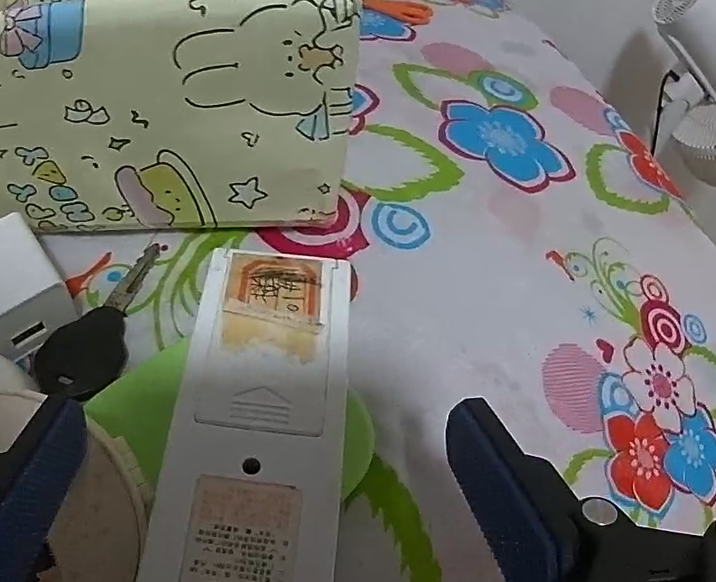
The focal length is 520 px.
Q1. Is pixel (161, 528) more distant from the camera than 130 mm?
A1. no

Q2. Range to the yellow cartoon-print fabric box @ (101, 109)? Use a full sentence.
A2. From the lens, the yellow cartoon-print fabric box @ (101, 109) is about 142 mm away.

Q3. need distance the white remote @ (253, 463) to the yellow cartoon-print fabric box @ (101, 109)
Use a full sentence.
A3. The direct distance between the white remote @ (253, 463) and the yellow cartoon-print fabric box @ (101, 109) works out to 117 mm.

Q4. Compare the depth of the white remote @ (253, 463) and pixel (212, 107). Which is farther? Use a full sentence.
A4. Between the white remote @ (253, 463) and pixel (212, 107), the one lying at greater depth is pixel (212, 107).

